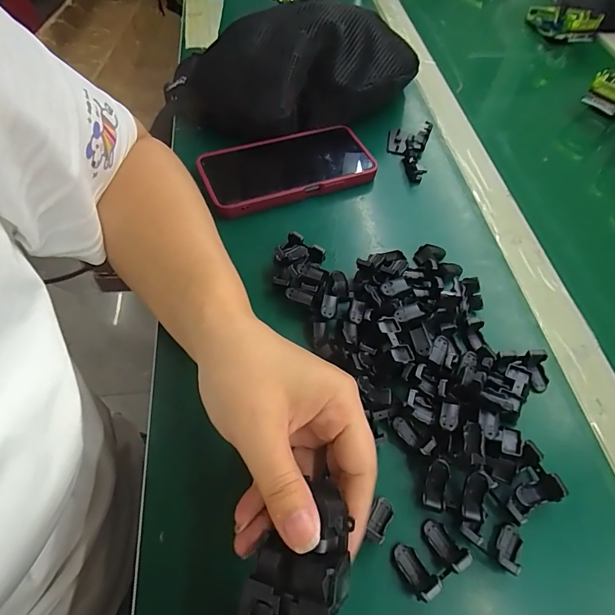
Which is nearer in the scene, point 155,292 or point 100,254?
point 155,292

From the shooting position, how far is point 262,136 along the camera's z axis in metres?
0.41

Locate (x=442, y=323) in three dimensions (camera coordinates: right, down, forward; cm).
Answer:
(10.1, 1.2, 30.2)

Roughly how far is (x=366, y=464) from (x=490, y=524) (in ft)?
0.36

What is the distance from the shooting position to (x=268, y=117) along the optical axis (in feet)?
1.30

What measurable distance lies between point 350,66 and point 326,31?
0.132ft

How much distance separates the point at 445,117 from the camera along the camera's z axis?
0.49 meters

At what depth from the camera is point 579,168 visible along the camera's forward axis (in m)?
0.52

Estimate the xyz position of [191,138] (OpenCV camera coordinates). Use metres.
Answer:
(-0.128, -0.187, 0.444)

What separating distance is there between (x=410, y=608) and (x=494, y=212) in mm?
335

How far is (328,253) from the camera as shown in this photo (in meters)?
0.34

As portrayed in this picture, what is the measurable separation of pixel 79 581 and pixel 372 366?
0.845 ft

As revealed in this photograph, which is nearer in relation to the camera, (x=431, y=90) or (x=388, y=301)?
(x=388, y=301)

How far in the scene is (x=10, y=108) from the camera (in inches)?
7.37

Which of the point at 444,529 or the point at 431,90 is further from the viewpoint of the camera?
the point at 431,90

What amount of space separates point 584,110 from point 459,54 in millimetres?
683

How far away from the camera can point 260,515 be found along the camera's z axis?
0.676 ft

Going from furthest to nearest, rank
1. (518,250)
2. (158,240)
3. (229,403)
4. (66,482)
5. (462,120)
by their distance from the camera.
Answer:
(462,120), (518,250), (158,240), (66,482), (229,403)

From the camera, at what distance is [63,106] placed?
0.746ft

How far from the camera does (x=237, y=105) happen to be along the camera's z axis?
41.2cm

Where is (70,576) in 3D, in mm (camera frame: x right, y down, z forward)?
(-163, 185, 282)

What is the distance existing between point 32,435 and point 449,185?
398 millimetres

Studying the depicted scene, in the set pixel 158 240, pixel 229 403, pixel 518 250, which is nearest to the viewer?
pixel 229 403
